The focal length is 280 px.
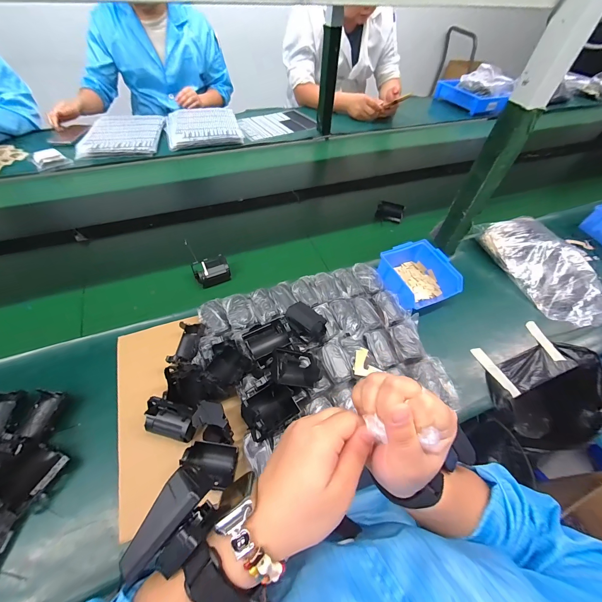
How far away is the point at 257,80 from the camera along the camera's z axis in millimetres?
1470

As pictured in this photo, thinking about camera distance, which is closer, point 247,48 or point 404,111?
point 247,48

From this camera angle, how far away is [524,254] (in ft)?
2.133

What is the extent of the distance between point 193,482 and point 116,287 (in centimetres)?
44.2

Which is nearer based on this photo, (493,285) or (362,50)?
(493,285)

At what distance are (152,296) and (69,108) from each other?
3.285ft

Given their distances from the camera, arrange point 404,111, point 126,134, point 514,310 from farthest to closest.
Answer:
point 404,111 > point 126,134 > point 514,310

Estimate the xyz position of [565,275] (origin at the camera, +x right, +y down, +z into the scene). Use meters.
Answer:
(0.591, -0.056, 0.630)

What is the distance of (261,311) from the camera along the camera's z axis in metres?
0.501

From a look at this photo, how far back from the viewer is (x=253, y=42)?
1358 mm

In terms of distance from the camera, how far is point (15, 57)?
121.9cm

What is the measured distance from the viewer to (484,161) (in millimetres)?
519

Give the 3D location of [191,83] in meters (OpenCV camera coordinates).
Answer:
(-0.490, -0.967, 1.256)

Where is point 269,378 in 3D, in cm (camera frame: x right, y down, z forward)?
(-4.5, 11.0, 40.2)

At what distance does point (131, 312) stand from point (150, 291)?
0.173 feet

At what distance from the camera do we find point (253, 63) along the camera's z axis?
1416 mm

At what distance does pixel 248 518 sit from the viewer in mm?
200

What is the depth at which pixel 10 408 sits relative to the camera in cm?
40.5

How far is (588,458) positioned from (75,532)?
1600 millimetres

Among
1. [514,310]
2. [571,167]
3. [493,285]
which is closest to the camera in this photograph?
[514,310]

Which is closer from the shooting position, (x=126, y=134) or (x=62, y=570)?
(x=62, y=570)

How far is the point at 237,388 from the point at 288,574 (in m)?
0.226

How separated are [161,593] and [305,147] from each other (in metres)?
1.209
